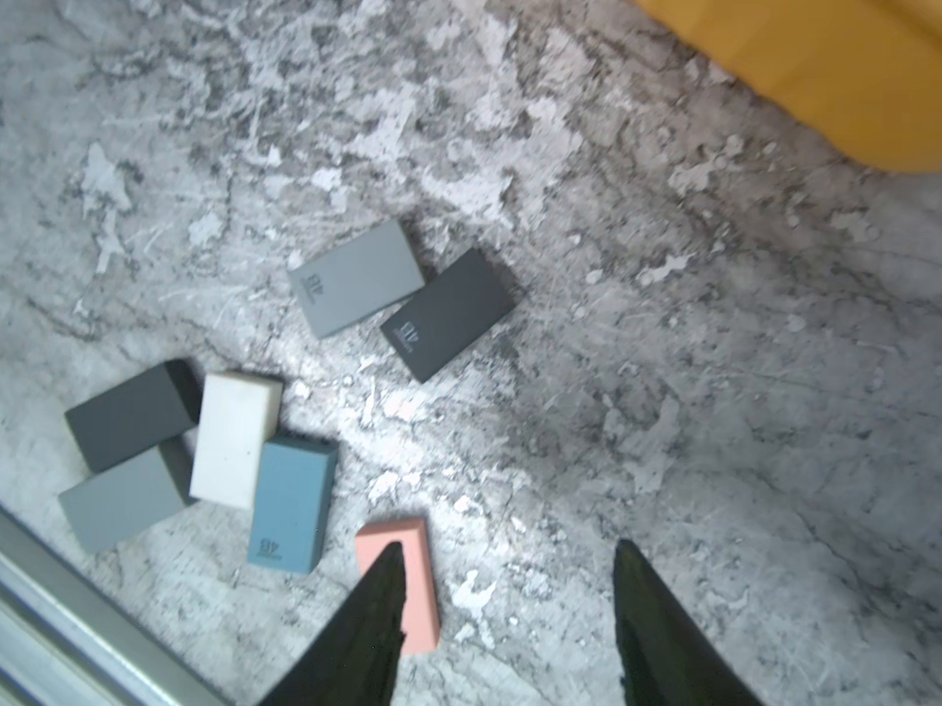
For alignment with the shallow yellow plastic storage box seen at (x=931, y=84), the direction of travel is right.
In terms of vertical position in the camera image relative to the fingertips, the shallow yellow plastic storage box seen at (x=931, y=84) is further up.
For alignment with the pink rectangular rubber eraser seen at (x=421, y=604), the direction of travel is left.
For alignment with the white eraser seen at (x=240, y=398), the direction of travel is left.
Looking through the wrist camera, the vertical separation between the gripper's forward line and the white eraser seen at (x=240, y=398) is 0.5 centimeters up.
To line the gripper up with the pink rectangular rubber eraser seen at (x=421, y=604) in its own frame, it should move 3.5 centimeters left and 6.0 centimeters down.
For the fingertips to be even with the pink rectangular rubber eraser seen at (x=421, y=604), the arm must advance 2.9 centimeters.
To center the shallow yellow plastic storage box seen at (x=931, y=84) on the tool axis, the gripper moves 9.8 centimeters right and 9.7 centimeters up.
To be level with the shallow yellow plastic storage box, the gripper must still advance 4.7 centimeters.
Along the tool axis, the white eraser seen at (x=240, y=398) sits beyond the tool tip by 6.0 centimeters.
